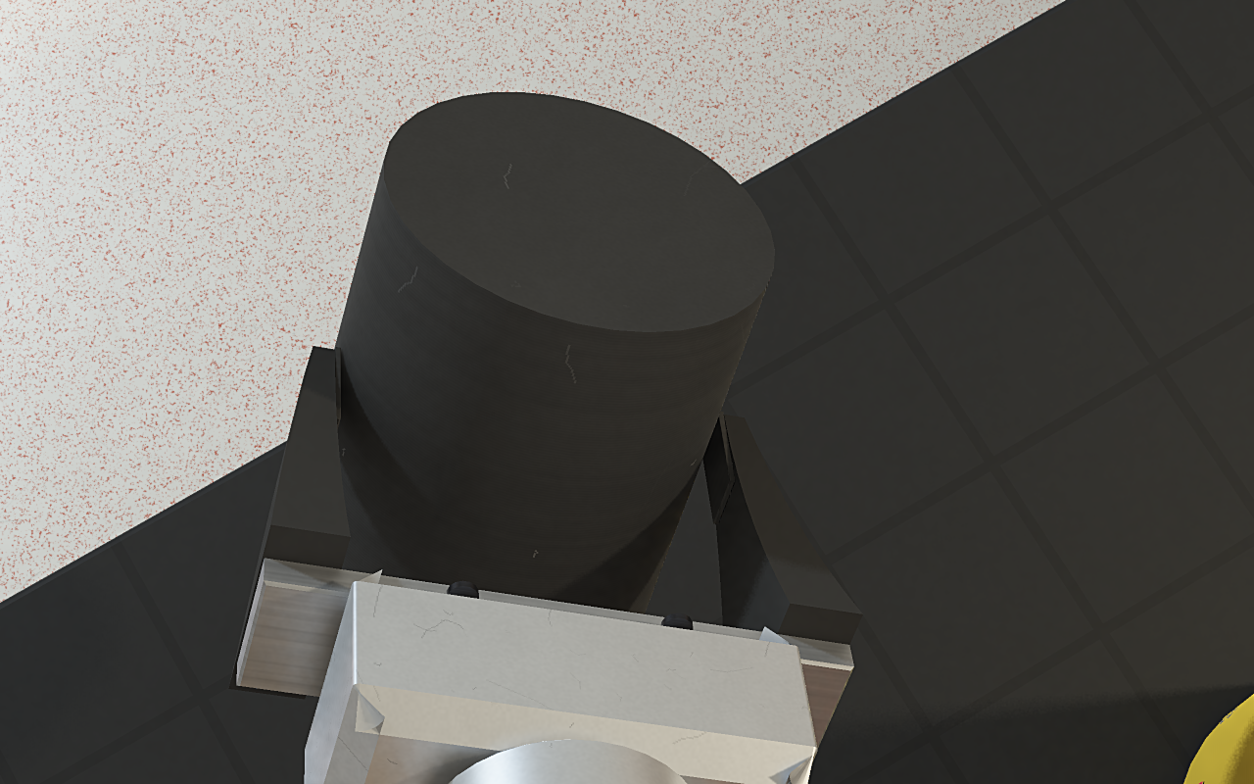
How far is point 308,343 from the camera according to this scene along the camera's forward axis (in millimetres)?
1365

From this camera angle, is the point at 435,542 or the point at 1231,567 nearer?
the point at 435,542

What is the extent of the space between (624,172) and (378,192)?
0.045 metres

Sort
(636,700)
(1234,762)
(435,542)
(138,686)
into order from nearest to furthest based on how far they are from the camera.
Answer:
(636,700), (435,542), (1234,762), (138,686)

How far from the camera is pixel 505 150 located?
46.5 centimetres

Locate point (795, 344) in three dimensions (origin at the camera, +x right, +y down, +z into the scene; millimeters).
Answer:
(39, -11, 620)

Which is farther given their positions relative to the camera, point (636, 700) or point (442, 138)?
point (442, 138)

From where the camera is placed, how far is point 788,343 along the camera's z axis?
620 millimetres

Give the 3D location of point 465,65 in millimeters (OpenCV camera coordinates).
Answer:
(-83, -169, 1406)

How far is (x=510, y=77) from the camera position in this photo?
1.403 metres

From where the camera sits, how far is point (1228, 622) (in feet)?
1.973

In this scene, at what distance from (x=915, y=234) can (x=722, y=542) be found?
0.579 feet

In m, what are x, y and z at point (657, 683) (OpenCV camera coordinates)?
(0.005, 0.043, 0.402)

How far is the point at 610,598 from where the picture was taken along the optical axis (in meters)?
0.476

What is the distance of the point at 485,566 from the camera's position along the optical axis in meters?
0.462

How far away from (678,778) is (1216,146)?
29.7 centimetres

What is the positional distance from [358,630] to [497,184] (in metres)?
0.095

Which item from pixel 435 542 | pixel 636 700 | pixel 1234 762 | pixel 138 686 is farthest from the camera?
pixel 138 686

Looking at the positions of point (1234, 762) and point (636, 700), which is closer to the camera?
point (636, 700)

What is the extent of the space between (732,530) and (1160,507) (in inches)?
6.93

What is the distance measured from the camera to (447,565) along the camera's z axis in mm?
463

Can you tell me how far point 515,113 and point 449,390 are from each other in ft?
0.193

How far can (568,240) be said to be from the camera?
449 mm
